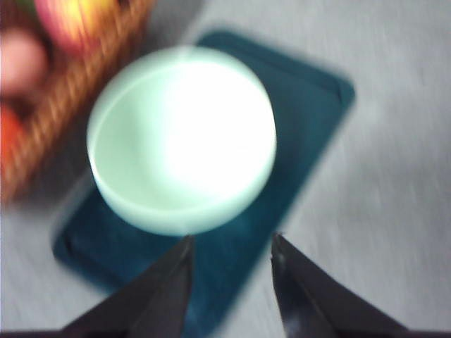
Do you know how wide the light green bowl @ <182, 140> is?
129 mm.
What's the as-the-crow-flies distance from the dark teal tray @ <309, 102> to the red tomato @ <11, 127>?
249 mm.
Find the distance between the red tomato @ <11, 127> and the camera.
261 mm.
